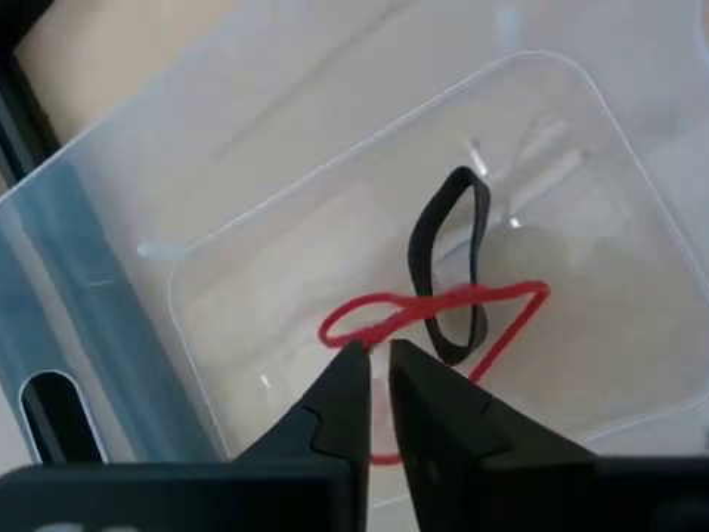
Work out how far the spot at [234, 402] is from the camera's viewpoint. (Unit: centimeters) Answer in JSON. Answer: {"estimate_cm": 19.6}
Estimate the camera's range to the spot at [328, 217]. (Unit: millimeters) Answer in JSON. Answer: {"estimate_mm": 182}
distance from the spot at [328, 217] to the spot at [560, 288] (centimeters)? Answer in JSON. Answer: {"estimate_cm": 8.4}
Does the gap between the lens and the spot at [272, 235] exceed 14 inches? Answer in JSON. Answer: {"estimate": false}
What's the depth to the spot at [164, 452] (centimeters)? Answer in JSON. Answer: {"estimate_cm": 19.0}
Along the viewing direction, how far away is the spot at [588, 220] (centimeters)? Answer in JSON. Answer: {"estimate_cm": 15.5}
